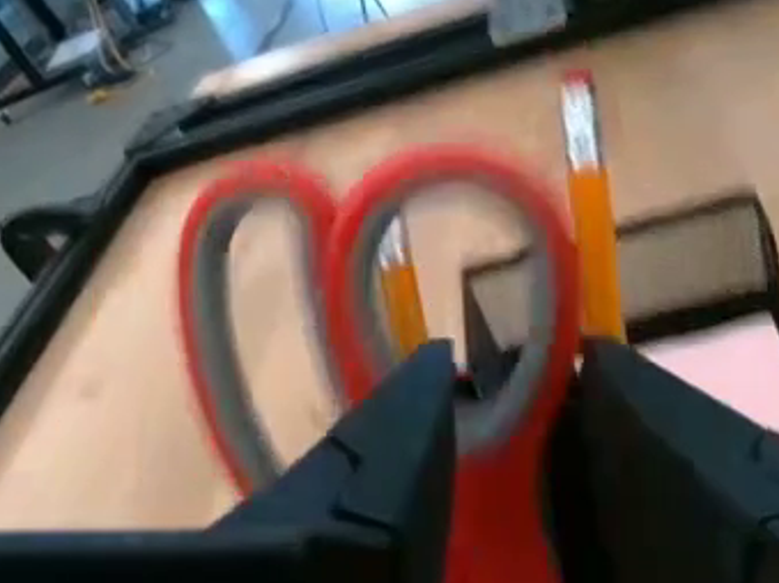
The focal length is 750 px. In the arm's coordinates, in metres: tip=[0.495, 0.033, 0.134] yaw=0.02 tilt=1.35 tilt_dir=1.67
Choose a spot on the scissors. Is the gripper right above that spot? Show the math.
Scissors: at (499, 565)
Going straight down, the gripper lands at: (538, 428)
Offset right in the image ≈ -0.012 m
Offset up in the image ≈ -0.011 m
Image right, in the arm's axes = (cos(yaw), sin(yaw)) = (cos(0.02), sin(0.02)) = (1.000, 0.020)
Image up, in the arm's axes = (-sin(yaw), cos(yaw)) = (-0.020, 1.000)
Move = offset right · image right + offset up · image up = -0.012 · (1.000, 0.020) + (-0.011) · (-0.020, 1.000) = (-0.012, -0.011) m
Goal = tip + move = (0.495, 0.033) + (-0.012, -0.011) = (0.483, 0.022) m
Length of the move = √((-0.012)² + (-0.011)²) = 0.016 m
Lined up (within 0.02 m)? 0.016 < 0.02, so yes
